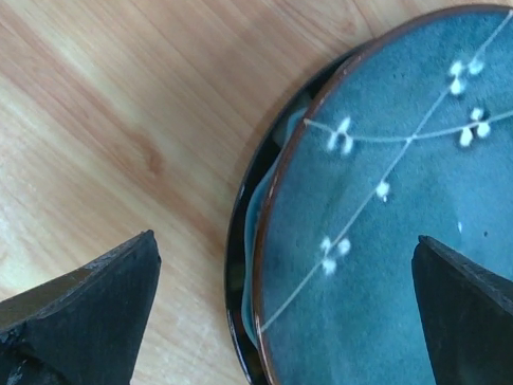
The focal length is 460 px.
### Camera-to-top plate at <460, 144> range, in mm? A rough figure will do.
207 mm.

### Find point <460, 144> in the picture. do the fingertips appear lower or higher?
Lower.

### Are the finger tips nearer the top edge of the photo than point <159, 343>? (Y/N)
Y.

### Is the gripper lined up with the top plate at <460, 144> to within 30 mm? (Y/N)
N.

